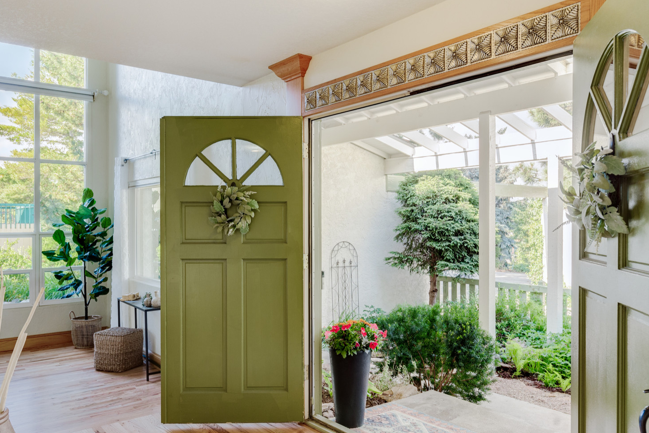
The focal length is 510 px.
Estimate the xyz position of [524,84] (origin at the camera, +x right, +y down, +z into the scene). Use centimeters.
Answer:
(149, -98, 387)

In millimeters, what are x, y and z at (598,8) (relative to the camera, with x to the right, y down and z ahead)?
(997, -758, 1910)

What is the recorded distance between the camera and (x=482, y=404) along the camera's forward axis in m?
4.34

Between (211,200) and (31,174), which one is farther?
(31,174)

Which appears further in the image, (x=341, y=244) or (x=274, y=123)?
(x=341, y=244)

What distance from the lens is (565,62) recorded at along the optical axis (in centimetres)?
361

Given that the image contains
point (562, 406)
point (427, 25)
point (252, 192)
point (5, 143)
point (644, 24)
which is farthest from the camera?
point (5, 143)

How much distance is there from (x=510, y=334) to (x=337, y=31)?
13.9 ft

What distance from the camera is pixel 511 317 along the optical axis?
584 cm

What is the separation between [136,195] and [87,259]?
0.98m

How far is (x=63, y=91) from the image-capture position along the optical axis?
6110mm

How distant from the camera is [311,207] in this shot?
3352mm

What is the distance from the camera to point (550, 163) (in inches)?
225

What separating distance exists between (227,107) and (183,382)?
222 cm

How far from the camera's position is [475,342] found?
444 cm

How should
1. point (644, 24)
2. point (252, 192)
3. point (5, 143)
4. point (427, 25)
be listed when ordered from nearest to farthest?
1. point (644, 24)
2. point (427, 25)
3. point (252, 192)
4. point (5, 143)

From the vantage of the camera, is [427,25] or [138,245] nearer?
[427,25]

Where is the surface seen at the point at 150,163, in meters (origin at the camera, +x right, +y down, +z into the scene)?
(-1.84, -0.56, 5.31)

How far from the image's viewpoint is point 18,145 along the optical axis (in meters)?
5.86

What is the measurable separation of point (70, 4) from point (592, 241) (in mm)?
2572

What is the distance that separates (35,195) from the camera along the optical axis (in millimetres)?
5938

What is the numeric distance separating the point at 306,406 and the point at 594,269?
216cm

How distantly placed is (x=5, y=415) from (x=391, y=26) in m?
2.88
